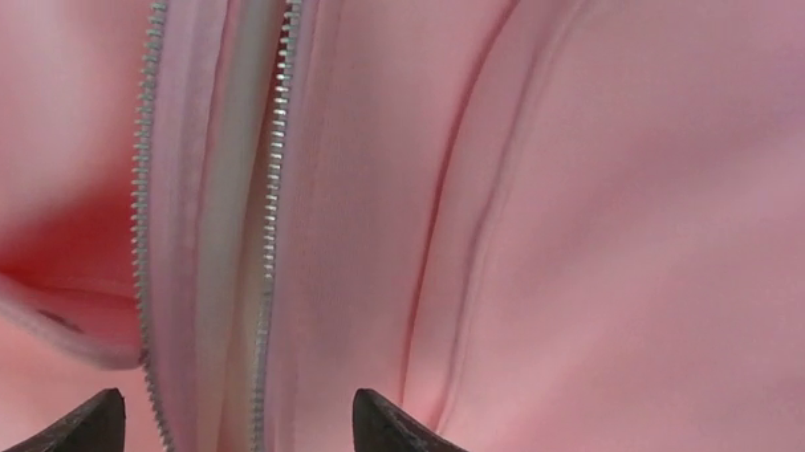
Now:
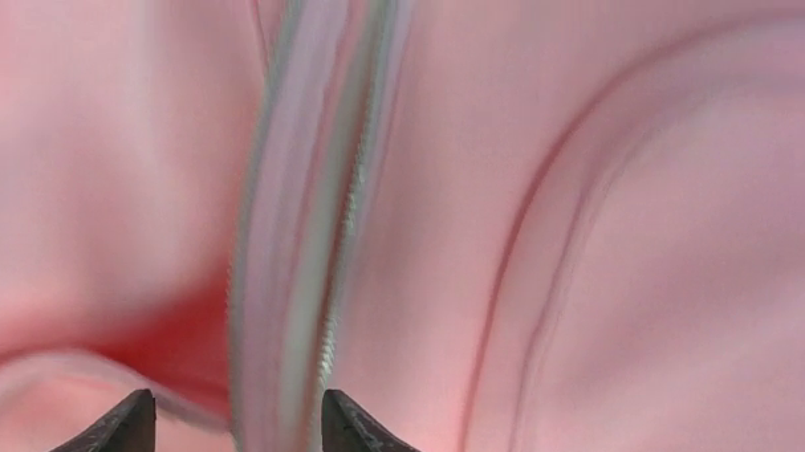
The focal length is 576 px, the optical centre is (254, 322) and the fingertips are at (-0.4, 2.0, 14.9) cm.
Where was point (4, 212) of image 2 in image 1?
out of view
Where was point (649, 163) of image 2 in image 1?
[602, 15]
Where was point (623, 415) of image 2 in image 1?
[572, 315]
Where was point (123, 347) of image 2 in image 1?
[13, 261]
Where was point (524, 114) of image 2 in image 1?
out of view
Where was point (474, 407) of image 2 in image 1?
[417, 316]
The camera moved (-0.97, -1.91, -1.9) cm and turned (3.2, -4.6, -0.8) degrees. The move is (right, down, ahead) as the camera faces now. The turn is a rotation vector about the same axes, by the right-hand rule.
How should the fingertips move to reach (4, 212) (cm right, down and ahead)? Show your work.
Match in image 1: out of view, so can't triangulate
Estimated depth: about 20.7 cm
Right of the camera = (x - centre x) * depth / focal length = (4 - 254) * 20.7 / 576 = -9.0 cm
Down from the camera = (y - centre y) * depth / focal length = (212 - 322) * 20.7 / 576 = -4.0 cm
From the fingertips = (right, down, depth) - fingertips = (-9.0, -4.0, 20.7) - (-0.4, 2.0, 14.9) = (-8.6, -6.0, 5.8) cm
Would the fingertips close on that exact spot? no
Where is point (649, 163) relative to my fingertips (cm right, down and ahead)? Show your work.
Match in image 1: (602, 15)
Lens distortion: small
Corrected for the turn = (602, 15) rotated by (-3.2, 4.6, 0.8) degrees = (662, 45)
Disparity in y = 45 - 163 = -118 px
Pixels from centre = 45 - 322 = -277 px
Depth = (focal length * move down - pixels from centre * move ahead) / disparity = (576 * (-1.91) - (-277) * (-1.9)) / (-118) = (-1100.16 - 526.3) / (-118) = -1626.46 / (-118) = 13.8 cm
Right of the camera: about 9.6 cm
Down from the camera: about -3.9 cm
From the fingertips = (right, down, depth) - fingertips = (9.6, -3.9, 13.8) - (-0.4, 2.0, 14.9) = (10.0, -5.9, -1.1) cm
Would the fingertips close on that exact spot? no
